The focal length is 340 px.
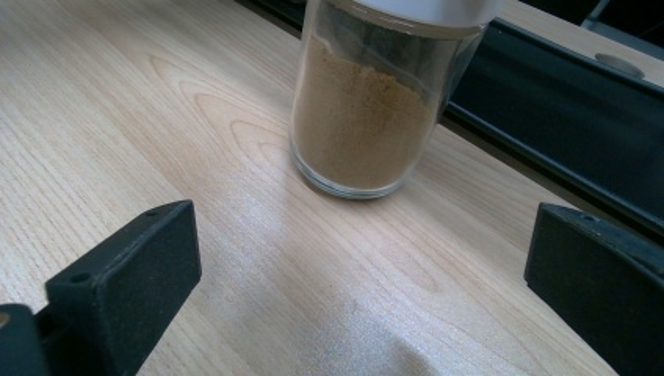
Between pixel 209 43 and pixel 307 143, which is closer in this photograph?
pixel 307 143

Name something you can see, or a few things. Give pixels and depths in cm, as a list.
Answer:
- table (118, 118): 13.7 cm

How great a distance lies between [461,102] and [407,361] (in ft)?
0.437

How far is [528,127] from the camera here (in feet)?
0.565

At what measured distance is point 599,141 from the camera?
17.5cm

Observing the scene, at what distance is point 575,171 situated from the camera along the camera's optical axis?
152 millimetres

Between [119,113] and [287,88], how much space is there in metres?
0.077

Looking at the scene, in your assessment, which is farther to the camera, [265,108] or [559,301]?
[265,108]

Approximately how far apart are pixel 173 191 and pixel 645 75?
0.396 meters

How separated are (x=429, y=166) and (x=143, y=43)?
0.164 m

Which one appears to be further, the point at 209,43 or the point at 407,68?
the point at 209,43

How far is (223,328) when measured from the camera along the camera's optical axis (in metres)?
0.089

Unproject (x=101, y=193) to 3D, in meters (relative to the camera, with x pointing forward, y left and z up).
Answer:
(0.111, 0.075, -0.002)

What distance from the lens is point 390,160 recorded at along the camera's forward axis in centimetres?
11.4

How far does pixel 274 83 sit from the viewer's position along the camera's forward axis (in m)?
0.179

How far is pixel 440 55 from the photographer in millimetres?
88

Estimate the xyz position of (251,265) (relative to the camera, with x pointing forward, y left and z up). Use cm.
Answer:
(10.3, 2.4, -2.3)

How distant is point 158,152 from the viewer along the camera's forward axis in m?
0.128
